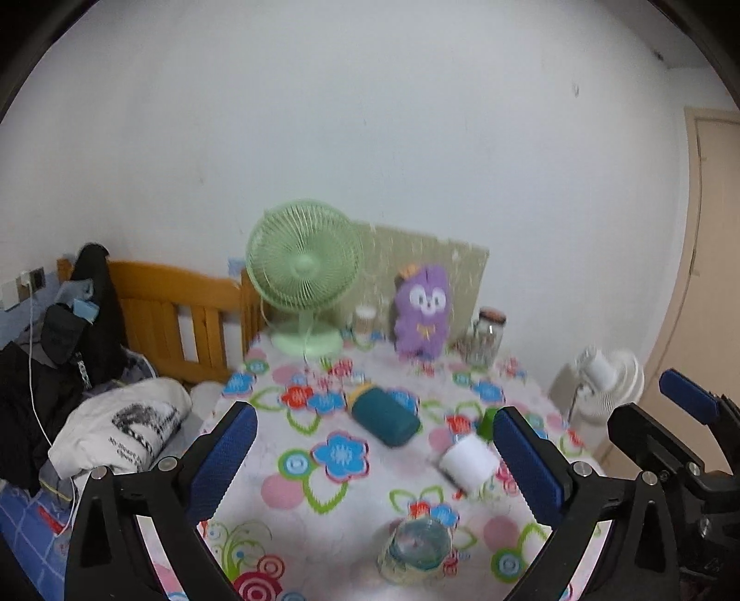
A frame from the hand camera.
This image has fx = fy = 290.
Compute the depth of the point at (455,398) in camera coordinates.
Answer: 0.554 meters
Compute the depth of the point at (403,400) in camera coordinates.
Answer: 0.526 meters
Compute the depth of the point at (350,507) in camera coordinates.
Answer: 0.299 meters
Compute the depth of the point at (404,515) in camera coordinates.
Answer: 0.297 meters
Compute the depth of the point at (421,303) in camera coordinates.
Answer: 0.673 meters
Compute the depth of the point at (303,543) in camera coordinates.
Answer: 0.240 meters
